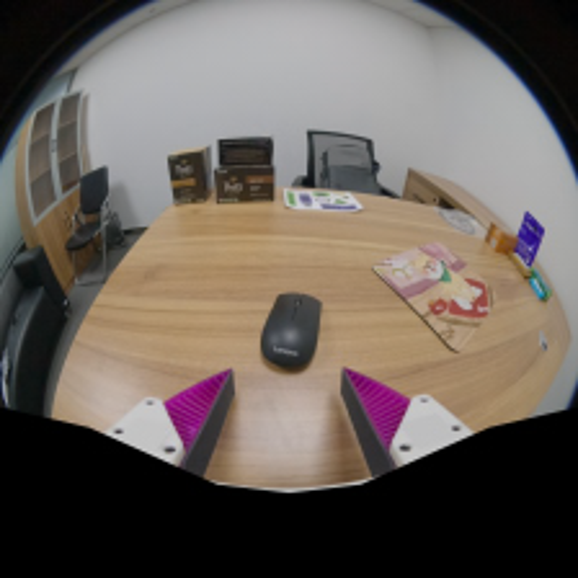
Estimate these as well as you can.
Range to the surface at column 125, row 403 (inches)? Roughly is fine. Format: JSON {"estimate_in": 7}
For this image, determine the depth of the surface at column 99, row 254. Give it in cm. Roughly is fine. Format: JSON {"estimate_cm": 163}
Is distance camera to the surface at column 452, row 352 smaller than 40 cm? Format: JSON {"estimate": true}
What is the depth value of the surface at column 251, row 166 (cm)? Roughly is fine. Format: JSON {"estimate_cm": 47}
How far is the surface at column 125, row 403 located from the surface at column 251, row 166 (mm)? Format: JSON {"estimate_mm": 523}
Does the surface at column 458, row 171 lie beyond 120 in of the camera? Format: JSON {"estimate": false}
